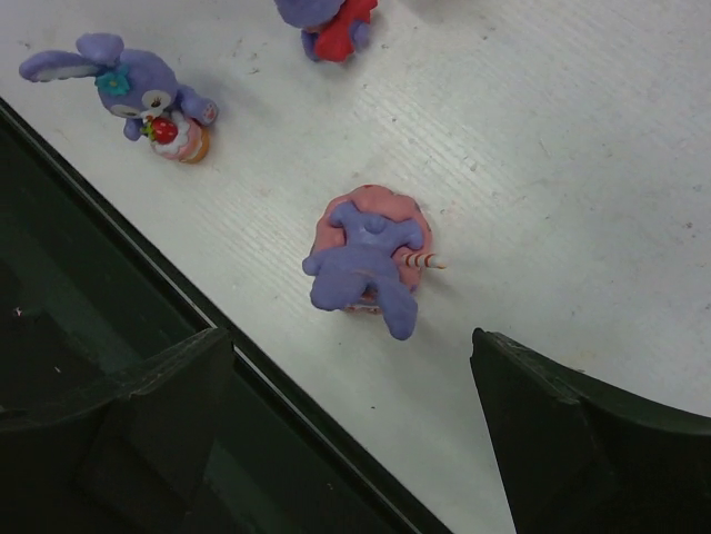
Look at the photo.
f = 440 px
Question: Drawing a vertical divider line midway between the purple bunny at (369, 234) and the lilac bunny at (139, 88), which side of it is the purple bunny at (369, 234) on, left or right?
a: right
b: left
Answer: a: right

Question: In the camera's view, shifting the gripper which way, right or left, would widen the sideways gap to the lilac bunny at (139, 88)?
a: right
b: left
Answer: a: right

